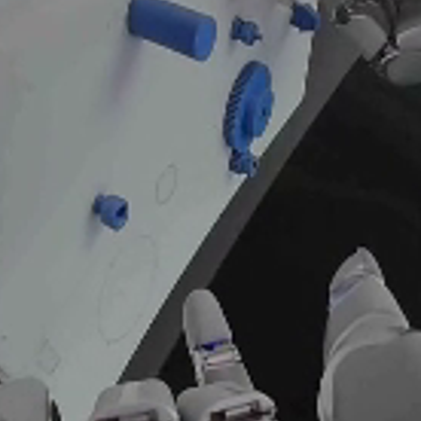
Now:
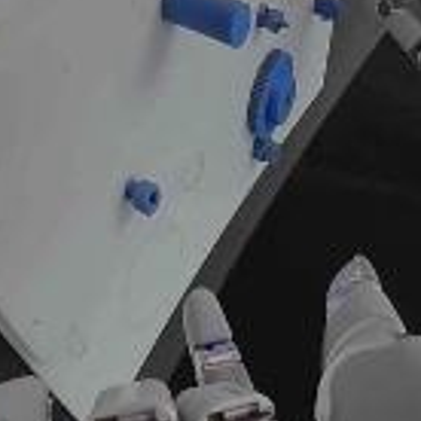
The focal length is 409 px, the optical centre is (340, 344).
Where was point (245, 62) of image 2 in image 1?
[219, 75]
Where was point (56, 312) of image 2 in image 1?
[25, 327]
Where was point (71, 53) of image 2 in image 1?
[35, 70]
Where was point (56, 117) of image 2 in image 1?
[21, 133]
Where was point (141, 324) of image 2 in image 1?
[116, 338]
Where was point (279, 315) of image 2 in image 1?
[262, 329]
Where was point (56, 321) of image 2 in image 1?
[25, 337]
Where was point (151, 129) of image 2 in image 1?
[120, 144]
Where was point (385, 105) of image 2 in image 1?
[370, 117]
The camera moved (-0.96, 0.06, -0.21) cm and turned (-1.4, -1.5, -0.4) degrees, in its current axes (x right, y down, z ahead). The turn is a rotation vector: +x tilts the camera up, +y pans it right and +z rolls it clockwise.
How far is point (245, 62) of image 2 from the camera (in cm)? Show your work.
In image 1: (219, 75)
Lens distortion: too large to triangulate
Depth ≈ 25.5 cm
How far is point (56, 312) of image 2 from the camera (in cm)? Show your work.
In image 1: (25, 327)
Lens distortion: too large to triangulate
Depth ≈ 15.4 cm
